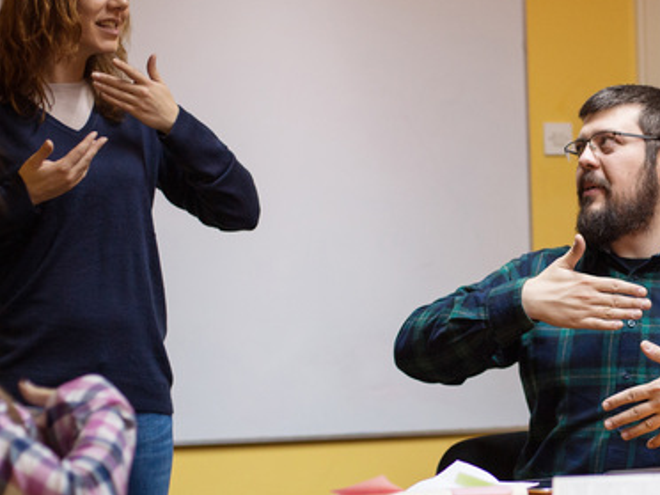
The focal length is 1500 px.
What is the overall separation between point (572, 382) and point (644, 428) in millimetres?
237

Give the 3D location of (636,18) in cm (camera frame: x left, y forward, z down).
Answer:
(-73, 403, -56)

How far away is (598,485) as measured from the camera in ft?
5.68

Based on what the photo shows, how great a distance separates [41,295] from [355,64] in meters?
1.52

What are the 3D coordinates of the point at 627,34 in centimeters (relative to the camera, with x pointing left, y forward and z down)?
(-71, 402, -52)

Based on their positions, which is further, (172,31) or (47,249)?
(172,31)

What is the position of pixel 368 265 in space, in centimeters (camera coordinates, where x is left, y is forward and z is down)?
(-8, 361, 4)

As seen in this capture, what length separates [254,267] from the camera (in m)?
3.45

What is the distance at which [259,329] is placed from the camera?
11.3 feet

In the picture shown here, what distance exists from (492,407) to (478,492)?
6.65ft

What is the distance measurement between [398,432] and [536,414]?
1158mm

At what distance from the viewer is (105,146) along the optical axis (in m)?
2.39

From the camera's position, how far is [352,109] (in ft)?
11.8

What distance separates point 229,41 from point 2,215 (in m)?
1.37

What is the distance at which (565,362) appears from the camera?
7.96 feet

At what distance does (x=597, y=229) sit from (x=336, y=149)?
1124 millimetres

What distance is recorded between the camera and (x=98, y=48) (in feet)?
7.94

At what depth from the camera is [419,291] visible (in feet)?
12.1

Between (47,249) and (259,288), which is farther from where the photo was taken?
(259,288)

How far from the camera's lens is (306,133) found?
354 centimetres

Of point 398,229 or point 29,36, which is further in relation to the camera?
point 398,229
